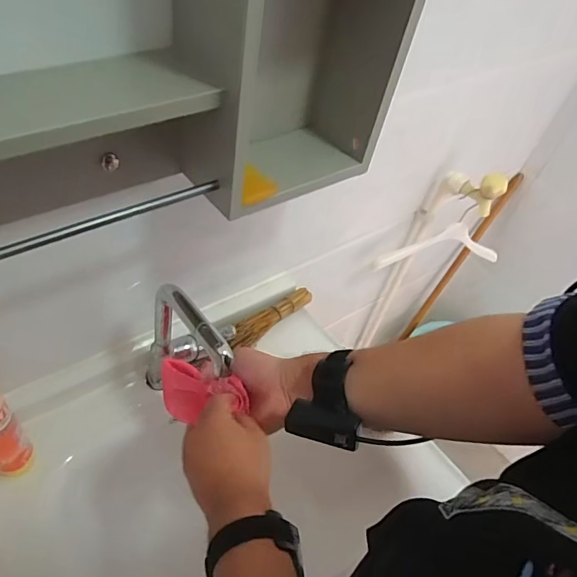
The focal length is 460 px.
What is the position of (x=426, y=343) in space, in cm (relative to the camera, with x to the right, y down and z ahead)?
(12.2, 5.1, 42.5)

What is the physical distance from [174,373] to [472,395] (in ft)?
1.240

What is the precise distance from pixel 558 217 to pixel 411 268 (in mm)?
387

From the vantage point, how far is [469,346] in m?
0.404

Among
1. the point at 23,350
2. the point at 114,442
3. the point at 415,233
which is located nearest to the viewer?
the point at 23,350

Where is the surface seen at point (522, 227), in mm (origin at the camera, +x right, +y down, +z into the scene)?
(636, -160, 1376)

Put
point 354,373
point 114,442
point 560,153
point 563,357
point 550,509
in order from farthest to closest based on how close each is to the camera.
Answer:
1. point 560,153
2. point 114,442
3. point 354,373
4. point 563,357
5. point 550,509

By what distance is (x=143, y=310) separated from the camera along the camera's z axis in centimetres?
71.9

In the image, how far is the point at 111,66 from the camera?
43.8 cm

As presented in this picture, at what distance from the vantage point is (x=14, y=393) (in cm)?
61.5

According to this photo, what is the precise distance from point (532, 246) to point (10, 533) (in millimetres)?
1404

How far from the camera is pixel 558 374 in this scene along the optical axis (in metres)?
0.352

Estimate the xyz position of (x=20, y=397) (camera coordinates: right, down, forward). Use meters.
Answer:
(-0.388, 0.156, 0.619)

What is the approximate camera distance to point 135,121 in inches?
15.53

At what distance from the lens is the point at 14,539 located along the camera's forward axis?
21.84 inches

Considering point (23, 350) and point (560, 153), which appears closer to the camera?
point (23, 350)

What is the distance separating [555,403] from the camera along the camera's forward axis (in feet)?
1.170

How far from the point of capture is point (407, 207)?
128.4 centimetres

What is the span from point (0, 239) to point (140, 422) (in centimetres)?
37.5

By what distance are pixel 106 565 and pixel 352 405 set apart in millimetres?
440

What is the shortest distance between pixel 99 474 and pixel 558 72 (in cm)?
125.8

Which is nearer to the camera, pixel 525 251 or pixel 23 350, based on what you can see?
pixel 23 350
